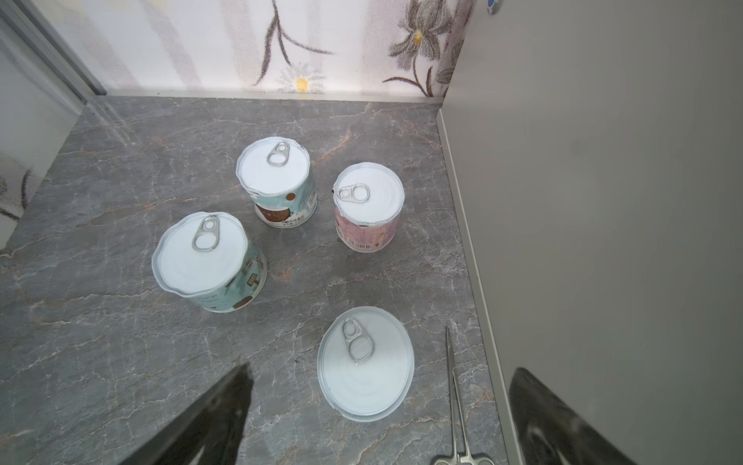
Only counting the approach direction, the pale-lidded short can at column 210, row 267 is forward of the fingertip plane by 12.3 centimetres.
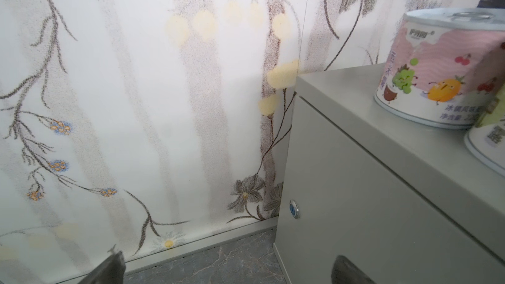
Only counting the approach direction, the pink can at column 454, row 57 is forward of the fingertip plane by 7.6 centimetres.
